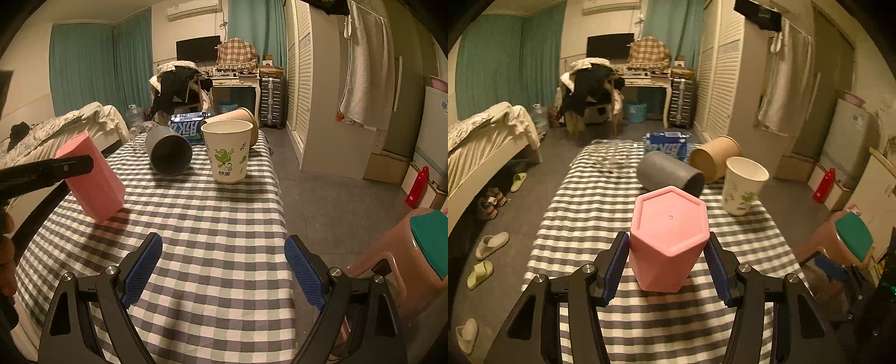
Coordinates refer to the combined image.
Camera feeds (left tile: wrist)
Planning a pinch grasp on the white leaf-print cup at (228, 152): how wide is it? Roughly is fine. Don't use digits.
Fifty-seven millimetres
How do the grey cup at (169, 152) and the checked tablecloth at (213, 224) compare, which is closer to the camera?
The checked tablecloth
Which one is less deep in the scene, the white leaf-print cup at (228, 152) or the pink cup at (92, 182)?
The pink cup
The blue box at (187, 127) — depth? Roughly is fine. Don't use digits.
Three hundred seventy-three millimetres
